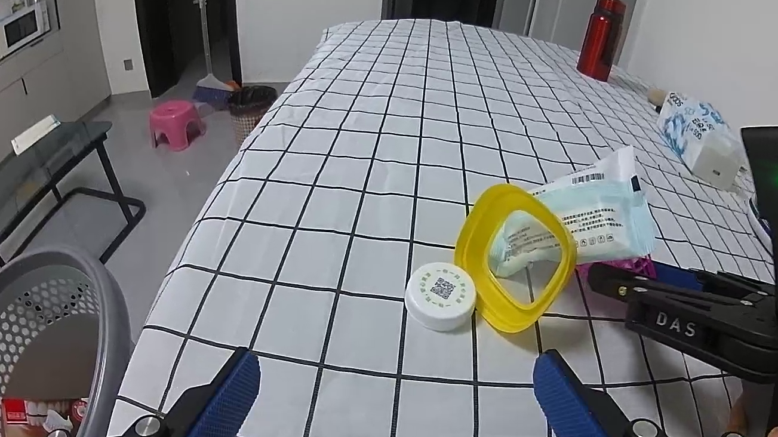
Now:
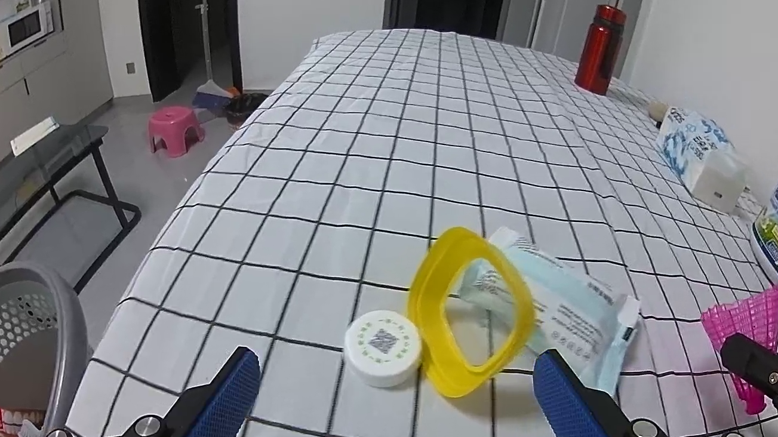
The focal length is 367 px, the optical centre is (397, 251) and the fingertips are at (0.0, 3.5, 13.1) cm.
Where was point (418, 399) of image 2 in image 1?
[476, 340]
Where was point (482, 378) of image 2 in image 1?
[534, 316]
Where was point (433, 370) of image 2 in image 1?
[488, 312]
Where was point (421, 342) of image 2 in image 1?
[475, 289]
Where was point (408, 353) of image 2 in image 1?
[465, 298]
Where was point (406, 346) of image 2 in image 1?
[463, 292]
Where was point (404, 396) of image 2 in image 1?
[463, 338]
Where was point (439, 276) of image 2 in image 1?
[481, 231]
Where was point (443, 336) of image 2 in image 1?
[491, 284]
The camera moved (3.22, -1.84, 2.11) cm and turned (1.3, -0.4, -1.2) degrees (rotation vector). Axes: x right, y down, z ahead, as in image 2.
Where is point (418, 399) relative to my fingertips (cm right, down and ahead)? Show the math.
In image 1: (476, 340)
Lens distortion: small
Without the rotation = (476, 340) rotated by (-1.3, 0.4, 1.2) degrees = (477, 351)
Parallax in x = 477 - 418 = 59 px
Pixels from centre = 477 - 397 = 80 px
Depth = (focal length * move right - pixels from centre * move ahead) / parallax = (367 * 3.22 - 80 * 2.11) / 59 = (1181.74 - 168.8) / 59 = 1012.94 / 59 = 17.2 cm
Right of the camera ~ 1.0 cm
Down from the camera ~ 7.3 cm
Offset = (right, down, depth) - fingertips = (1.0, 7.3, 17.2) - (0.0, 3.5, 13.1) = (1.0, 3.8, 4.1) cm
Between the fingers? no
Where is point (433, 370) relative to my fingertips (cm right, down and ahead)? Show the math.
In image 1: (488, 312)
Lens distortion: small
Without the rotation = (488, 312) rotated by (-1.3, 0.4, 1.2) degrees = (490, 323)
Parallax in x = 490 - 433 = 57 px
Pixels from centre = 490 - 397 = 93 px
Depth = (focal length * move right - pixels from centre * move ahead) / parallax = (367 * 3.22 - 93 * 2.11) / 57 = (1181.74 - 196.23) / 57 = 985.51 / 57 = 17.3 cm
Right of the camera ~ 1.8 cm
Down from the camera ~ 5.9 cm
Offset = (right, down, depth) - fingertips = (1.8, 5.9, 17.3) - (0.0, 3.5, 13.1) = (1.8, 2.4, 4.2) cm
Between the fingers? no
